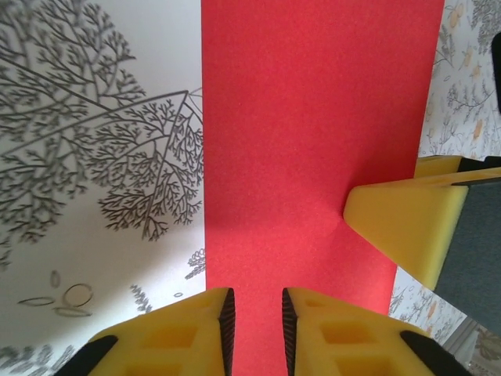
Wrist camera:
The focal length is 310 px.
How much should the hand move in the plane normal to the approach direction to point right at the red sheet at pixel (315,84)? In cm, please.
right: 2.4 cm, then up: 5.6 cm

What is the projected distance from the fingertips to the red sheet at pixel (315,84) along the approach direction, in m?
0.063 m

